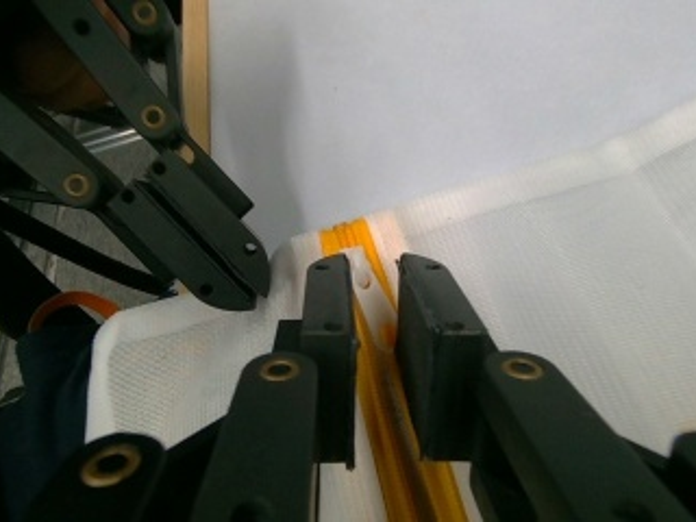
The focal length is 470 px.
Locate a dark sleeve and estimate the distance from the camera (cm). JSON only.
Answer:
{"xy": [38, 425], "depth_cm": 19.0}

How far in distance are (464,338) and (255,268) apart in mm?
57

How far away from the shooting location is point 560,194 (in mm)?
126

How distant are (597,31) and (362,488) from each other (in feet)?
0.492

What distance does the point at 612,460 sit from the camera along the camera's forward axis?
0.051 m

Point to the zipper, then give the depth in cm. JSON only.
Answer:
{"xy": [386, 392], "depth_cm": 9.0}

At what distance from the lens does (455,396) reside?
71 mm

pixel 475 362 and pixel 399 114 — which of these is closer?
pixel 475 362

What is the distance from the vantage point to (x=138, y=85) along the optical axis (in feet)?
0.336

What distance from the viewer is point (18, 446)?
0.651ft

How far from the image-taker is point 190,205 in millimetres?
106

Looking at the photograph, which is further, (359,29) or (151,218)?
(359,29)

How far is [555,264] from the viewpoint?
0.111 meters

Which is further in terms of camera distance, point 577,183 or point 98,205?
point 577,183

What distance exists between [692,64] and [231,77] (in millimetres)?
148

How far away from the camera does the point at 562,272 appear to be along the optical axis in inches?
4.40

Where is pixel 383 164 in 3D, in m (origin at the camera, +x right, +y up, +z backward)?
(0.011, 0.029, -0.144)

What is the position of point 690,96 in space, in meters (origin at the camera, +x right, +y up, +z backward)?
(0.094, 0.045, -0.132)

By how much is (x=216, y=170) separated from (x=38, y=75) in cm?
5.4
